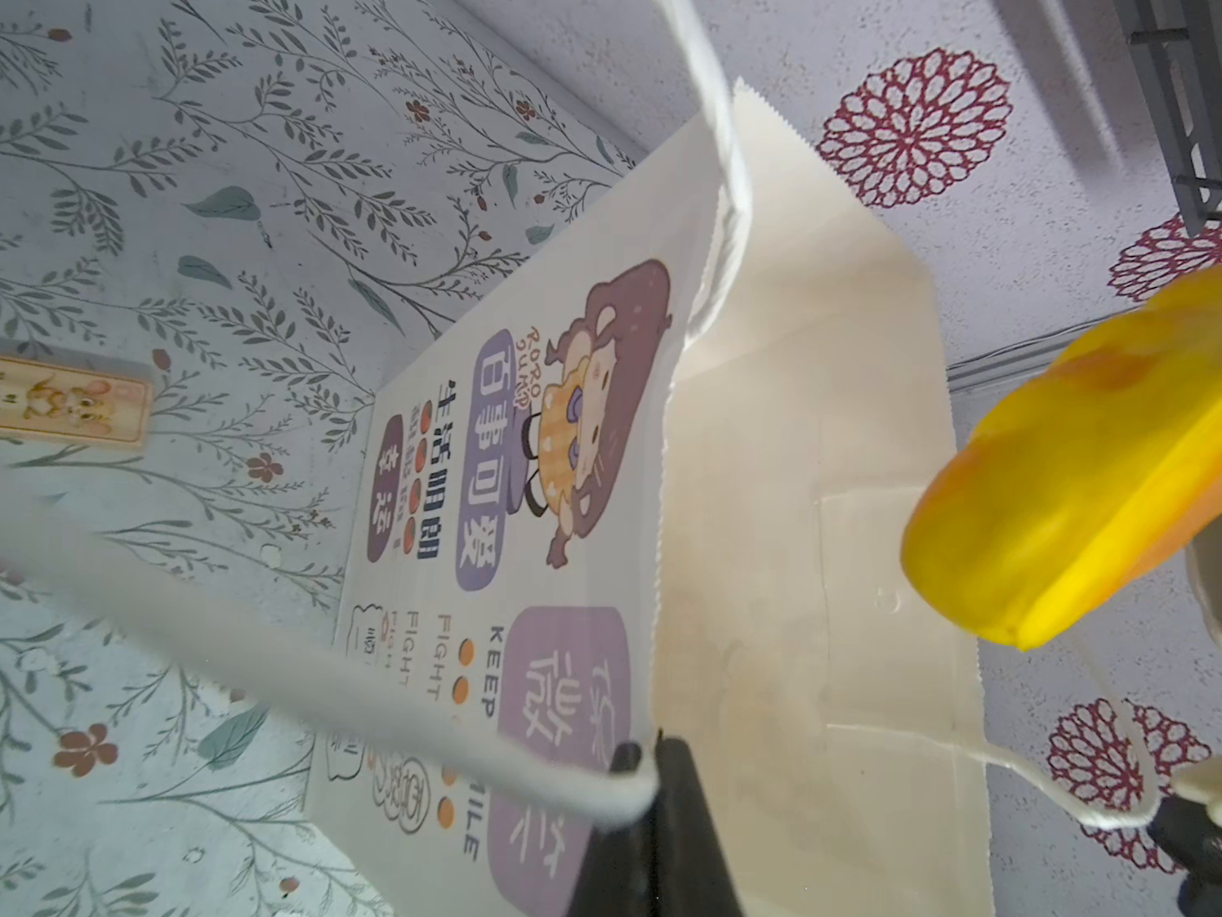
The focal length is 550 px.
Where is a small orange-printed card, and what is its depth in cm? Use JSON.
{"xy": [62, 396], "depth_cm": 23.3}
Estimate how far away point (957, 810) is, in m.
0.155
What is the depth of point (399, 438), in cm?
27.1
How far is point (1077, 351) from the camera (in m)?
0.119
